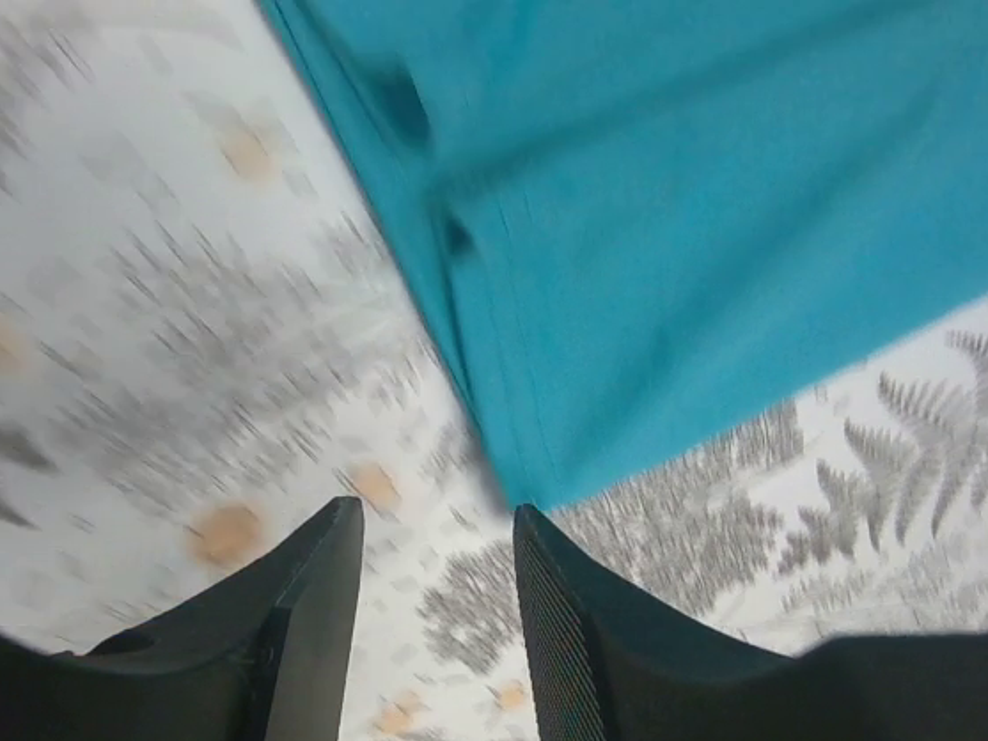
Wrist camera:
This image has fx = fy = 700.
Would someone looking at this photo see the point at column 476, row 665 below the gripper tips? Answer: yes
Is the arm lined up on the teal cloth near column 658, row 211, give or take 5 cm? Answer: no
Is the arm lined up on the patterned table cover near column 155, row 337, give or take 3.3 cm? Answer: no
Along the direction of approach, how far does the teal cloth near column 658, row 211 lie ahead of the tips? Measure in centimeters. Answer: 9.0 cm
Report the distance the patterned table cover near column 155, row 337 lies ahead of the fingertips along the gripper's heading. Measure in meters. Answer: 0.047 m
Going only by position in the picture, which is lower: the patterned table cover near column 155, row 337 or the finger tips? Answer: the finger tips
